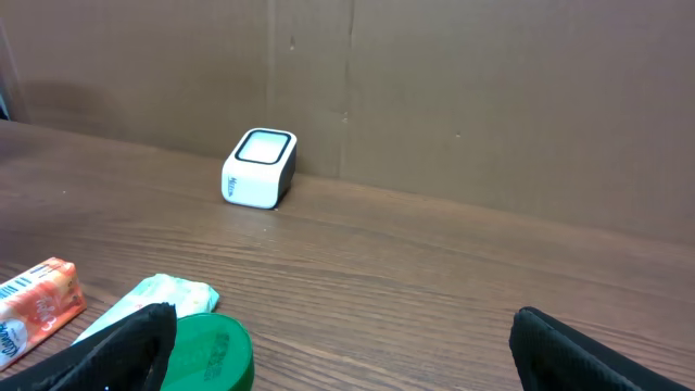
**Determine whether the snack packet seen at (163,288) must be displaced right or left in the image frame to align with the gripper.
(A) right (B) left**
(A)

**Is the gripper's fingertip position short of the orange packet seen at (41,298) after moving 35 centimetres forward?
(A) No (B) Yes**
(A)

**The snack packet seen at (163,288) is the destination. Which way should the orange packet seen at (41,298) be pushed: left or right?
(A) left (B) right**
(B)

